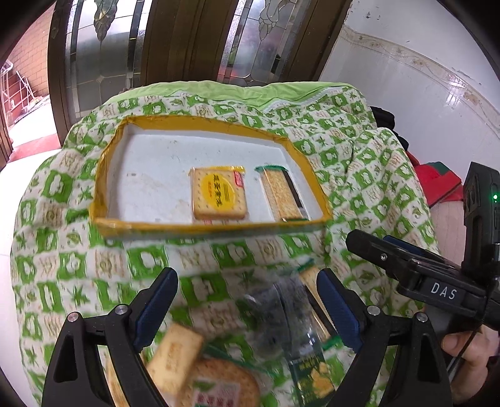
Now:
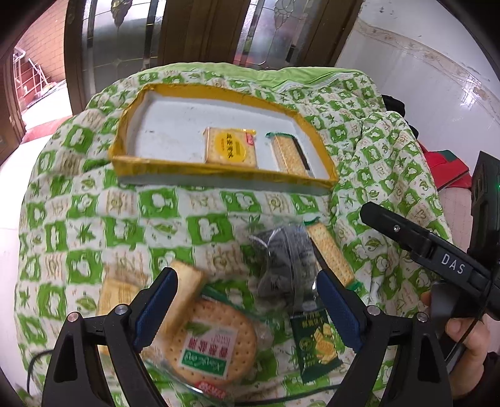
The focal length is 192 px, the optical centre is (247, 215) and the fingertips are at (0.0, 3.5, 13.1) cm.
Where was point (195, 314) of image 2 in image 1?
[200, 373]
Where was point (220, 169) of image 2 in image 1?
[209, 230]
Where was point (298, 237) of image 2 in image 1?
[293, 292]
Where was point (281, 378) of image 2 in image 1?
out of view
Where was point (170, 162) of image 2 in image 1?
[154, 226]
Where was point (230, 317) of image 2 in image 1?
[232, 373]
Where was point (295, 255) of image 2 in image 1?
[290, 307]
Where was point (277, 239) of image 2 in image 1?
[272, 300]
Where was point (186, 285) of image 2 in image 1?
[188, 348]
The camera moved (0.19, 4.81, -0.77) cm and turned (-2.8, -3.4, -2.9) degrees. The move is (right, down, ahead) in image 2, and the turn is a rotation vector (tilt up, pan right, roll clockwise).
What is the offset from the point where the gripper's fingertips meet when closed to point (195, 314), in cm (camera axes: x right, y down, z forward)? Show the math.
Match in image 1: (200, 373)
Lens distortion: too large to triangulate
Depth ≈ 13.7 cm
Right of the camera ≈ -4.2 cm
Down from the camera ≈ 8.0 cm
Offset = (right, down, depth) - fingertips = (-4.2, 8.0, 13.7) - (0.0, 3.5, 13.1) = (-4.2, 4.5, 0.6) cm
Between the fingers? no
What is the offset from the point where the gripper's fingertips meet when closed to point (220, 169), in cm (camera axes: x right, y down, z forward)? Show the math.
Match in image 1: (209, 230)
Lens distortion: small
Without the rotation = (209, 230) rotated by (2.8, 3.4, 2.9) degrees = (220, 219)
Disparity in y = 219 - 169 = 50 px
Pixels from centre = 219 - 215 = 4 px
Depth = (focal length × move down - pixels from centre × move ahead) / disparity = (192 × 4.81 - 4 × (-0.77)) / 50 = (923.52 - (-3.08)) / 50 = 926.6 / 50 = 18.5 cm
Right of the camera ≈ -2.7 cm
Down from the camera ≈ -4.6 cm
Offset = (right, down, depth) - fingertips = (-2.7, -4.6, 18.5) - (0.0, 3.5, 13.1) = (-2.7, -8.1, 5.4) cm
Between the fingers? no
